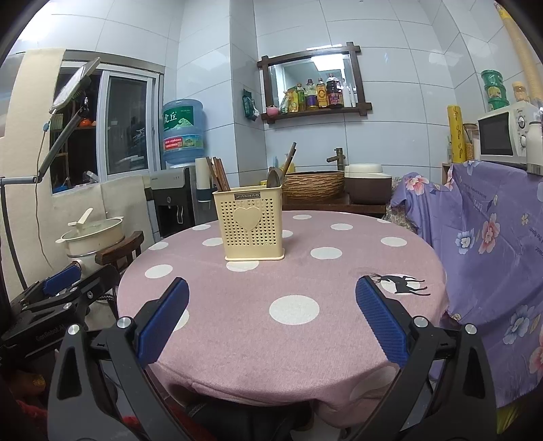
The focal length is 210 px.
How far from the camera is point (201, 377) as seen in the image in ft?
0.537

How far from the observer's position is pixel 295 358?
19.0 centimetres

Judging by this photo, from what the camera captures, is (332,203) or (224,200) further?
(332,203)

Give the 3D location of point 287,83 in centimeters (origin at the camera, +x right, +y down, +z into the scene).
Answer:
(11.0, -100.6, 131.4)

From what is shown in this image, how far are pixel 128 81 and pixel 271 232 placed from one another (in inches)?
54.05

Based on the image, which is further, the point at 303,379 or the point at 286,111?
the point at 286,111

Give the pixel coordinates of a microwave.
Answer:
(506,136)

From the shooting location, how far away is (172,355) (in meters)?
0.191

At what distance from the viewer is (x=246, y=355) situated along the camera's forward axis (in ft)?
0.656

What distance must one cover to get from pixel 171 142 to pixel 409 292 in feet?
4.007

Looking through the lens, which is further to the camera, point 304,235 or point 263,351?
point 304,235

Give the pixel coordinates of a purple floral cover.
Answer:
[492, 237]

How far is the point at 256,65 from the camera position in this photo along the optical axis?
1.299 metres

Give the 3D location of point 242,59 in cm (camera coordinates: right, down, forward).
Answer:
(-20.7, -109.8, 112.2)

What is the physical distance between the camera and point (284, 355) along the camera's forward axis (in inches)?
7.72

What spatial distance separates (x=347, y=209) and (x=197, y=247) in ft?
2.262

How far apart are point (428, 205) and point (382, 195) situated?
0.226 metres

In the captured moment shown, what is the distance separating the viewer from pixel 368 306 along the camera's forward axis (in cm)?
9.6

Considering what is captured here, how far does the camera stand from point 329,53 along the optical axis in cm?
108.6

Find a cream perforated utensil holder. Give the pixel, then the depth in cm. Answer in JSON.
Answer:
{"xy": [250, 224], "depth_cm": 43.0}

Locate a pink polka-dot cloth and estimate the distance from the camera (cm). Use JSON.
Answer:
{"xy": [305, 271], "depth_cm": 38.3}
